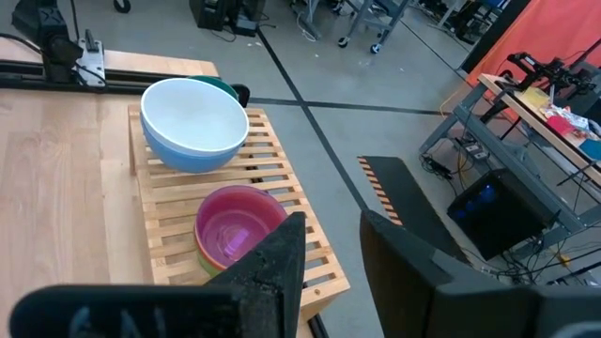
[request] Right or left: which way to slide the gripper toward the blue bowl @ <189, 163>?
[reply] left
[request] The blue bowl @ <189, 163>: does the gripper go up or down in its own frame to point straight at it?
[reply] down
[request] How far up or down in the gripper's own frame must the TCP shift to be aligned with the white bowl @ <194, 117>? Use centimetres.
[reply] 3.6 centimetres down
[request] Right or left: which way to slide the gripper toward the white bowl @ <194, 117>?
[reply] left
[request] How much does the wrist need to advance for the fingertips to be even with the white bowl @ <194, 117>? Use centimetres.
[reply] 39.1 centimetres
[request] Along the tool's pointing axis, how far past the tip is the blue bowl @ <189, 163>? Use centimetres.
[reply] 30.1 centimetres
